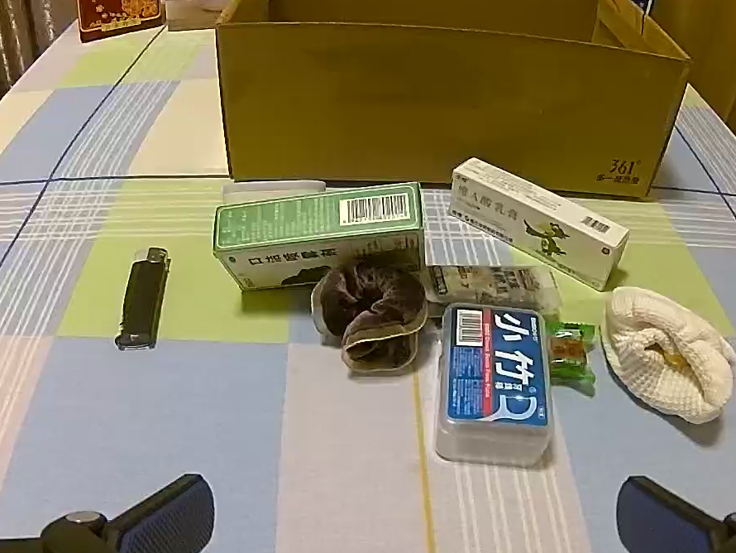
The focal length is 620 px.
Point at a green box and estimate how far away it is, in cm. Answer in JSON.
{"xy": [283, 240], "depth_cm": 31.5}
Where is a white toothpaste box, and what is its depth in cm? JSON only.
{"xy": [517, 210], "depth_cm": 39.9}
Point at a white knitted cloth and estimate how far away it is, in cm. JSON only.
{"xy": [664, 353], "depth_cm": 31.4}
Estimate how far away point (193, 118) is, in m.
0.500
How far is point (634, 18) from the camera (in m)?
0.456
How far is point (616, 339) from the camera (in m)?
0.327
